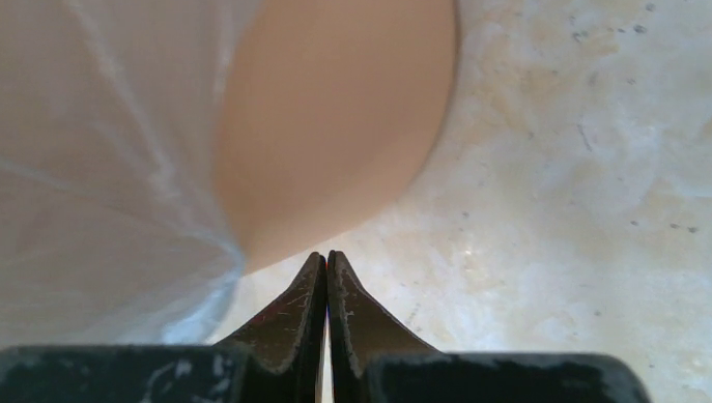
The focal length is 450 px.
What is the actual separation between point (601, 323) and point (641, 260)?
0.108ft

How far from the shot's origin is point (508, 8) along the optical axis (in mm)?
196

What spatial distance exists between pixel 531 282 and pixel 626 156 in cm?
6.9

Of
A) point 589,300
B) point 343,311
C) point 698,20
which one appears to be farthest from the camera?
point 589,300

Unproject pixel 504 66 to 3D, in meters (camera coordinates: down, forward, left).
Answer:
(-0.060, 0.202, -0.066)

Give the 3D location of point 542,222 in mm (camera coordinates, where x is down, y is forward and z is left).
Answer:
(9, 203, -83)

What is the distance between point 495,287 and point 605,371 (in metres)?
0.200

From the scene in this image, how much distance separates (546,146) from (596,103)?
2.6 cm

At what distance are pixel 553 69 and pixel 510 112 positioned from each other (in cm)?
2.5

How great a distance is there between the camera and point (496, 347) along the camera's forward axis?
0.230 metres

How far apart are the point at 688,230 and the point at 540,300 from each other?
67 mm

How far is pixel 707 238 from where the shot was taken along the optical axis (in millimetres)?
164

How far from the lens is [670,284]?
17.5 centimetres

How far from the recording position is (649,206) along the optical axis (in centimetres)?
17.5

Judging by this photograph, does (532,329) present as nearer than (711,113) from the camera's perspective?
No

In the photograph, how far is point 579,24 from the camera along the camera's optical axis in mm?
179

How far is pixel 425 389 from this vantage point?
32 mm

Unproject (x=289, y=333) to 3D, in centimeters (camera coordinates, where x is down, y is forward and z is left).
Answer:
(2.4, 8.2, 1.2)

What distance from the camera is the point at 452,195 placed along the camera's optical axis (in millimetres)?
232

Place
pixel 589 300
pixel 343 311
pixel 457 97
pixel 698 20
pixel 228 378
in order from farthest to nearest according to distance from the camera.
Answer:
pixel 457 97, pixel 589 300, pixel 698 20, pixel 343 311, pixel 228 378

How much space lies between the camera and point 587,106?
183 mm

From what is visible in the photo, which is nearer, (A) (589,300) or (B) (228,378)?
(B) (228,378)

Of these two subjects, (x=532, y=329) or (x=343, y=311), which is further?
(x=532, y=329)
